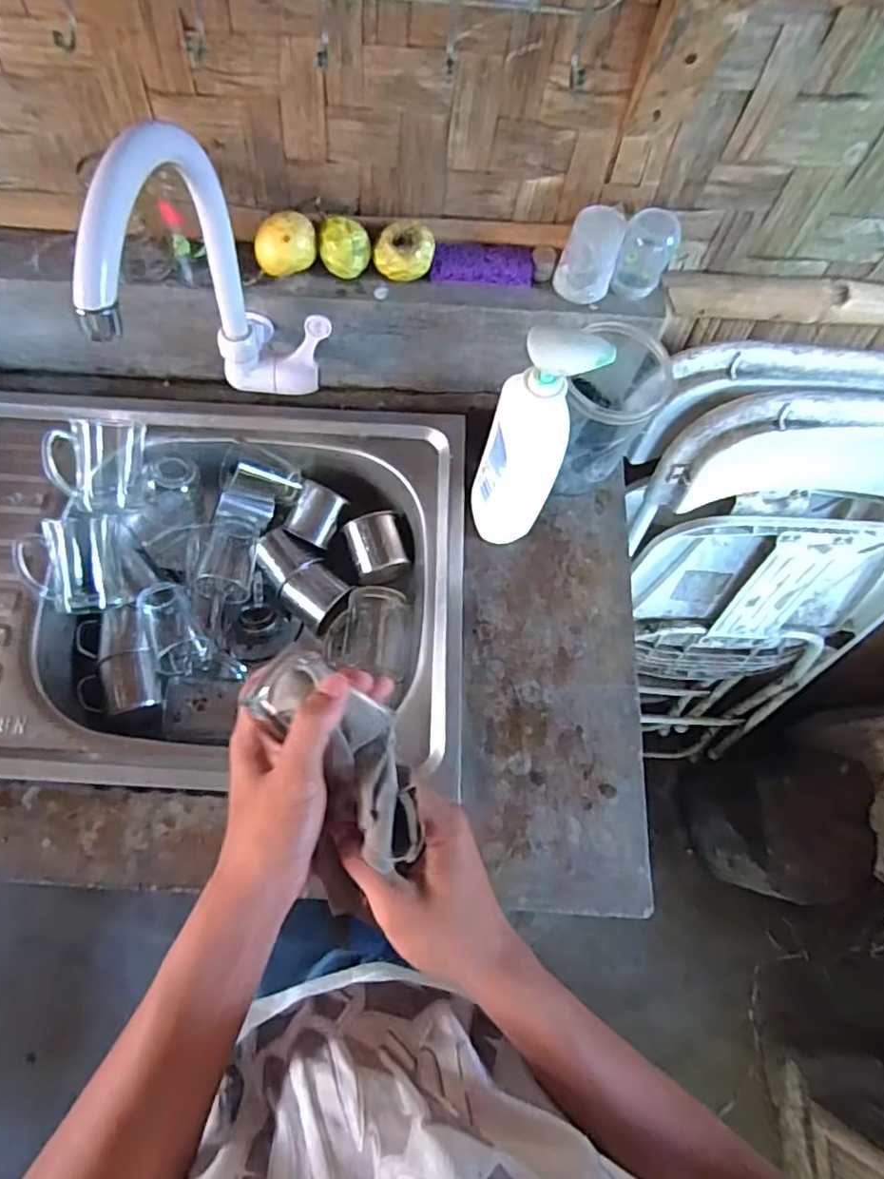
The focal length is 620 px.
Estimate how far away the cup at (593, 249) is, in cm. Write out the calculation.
Opposite edges: (604, 205), (575, 304)
True size ≈ 9.6 cm
Size in the image = √((604 - 575)² + (304 - 205)²) = 103 px
Distance = focal length · true size / size in the image = 620 · 9.6 / 103 = 57.8 cm
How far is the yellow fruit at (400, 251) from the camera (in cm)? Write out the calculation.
Opposite edges: (372, 251), (435, 251)
True size ≈ 5.9 cm
Size in the image = 435 - 372 = 63 px
Distance = focal length · true size / size in the image = 620 · 5.9 / 63 = 58.1 cm
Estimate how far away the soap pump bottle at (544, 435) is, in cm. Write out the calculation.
Opposite edges: (585, 329), (483, 541)
True size ≈ 19.8 cm
Size in the image = √((585 - 483)² + (541 - 329)²) = 235 px
Distance = focal length · true size / size in the image = 620 · 19.8 / 235 = 52.2 cm
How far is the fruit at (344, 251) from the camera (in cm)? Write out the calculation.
Opposite edges: (345, 216), (345, 280)
True size ≈ 6.1 cm
Size in the image = 280 - 216 = 64 px
Distance = focal length · true size / size in the image = 620 · 6.1 / 64 = 59.1 cm
